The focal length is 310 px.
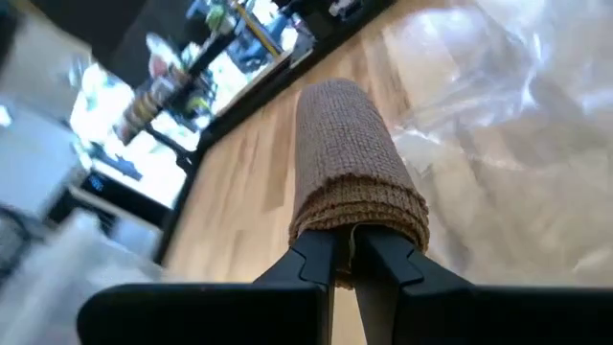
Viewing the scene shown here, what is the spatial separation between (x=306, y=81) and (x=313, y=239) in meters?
0.46

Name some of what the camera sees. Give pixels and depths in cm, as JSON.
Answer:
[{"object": "roll", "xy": [353, 164], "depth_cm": 9.7}]

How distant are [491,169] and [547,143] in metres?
0.03

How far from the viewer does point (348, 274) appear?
9.3 cm

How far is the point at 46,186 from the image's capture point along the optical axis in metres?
3.90

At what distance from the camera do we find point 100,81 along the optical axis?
140.68 inches

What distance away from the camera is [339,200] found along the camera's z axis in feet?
0.29

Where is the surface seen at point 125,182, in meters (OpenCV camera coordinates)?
(-0.934, 0.035, 1.565)

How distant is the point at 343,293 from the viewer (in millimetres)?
234

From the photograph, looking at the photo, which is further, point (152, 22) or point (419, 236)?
point (152, 22)

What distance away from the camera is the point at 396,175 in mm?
97

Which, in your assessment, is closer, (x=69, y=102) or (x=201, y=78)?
(x=201, y=78)

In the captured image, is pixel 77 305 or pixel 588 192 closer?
pixel 588 192

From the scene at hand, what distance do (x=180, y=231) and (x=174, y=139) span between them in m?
2.75

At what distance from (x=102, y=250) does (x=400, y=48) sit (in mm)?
389

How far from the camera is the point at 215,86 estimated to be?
10.891 feet

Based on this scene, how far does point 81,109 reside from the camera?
12.553 feet

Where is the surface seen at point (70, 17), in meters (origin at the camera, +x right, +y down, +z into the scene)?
(-2.305, -1.523, 2.950)
